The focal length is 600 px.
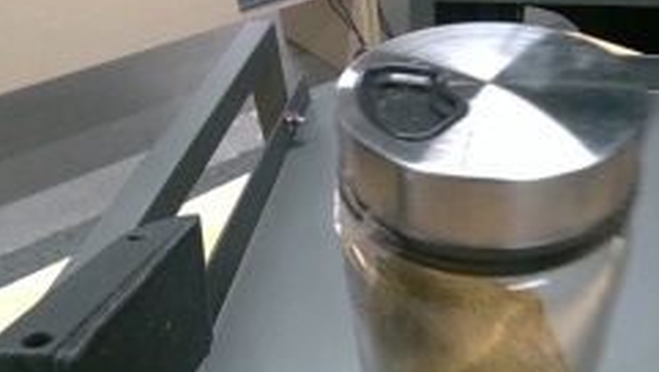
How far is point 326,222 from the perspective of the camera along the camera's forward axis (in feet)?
0.856

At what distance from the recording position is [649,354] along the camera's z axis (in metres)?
0.185

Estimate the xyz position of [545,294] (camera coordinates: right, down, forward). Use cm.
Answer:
(3.8, 1.9, 10.2)

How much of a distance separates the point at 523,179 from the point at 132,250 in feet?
0.181

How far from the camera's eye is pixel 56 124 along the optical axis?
195.6cm

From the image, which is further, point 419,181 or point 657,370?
point 657,370

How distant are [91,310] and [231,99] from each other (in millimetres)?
183

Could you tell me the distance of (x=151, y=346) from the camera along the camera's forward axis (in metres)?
0.078

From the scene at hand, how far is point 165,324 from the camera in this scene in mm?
82

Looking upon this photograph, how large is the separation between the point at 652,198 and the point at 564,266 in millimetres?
176

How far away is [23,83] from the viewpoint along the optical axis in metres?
1.372

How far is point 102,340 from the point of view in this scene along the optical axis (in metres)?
0.067

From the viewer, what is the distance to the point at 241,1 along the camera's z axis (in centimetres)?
154.2

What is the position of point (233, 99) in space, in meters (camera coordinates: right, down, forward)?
(-0.038, -0.035, 0.247)

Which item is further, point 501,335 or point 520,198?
point 501,335

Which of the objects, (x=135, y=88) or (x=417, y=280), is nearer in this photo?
(x=417, y=280)

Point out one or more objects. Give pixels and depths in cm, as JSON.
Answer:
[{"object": "jar", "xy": [474, 288], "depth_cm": 10.0}]

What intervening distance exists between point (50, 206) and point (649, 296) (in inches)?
63.36
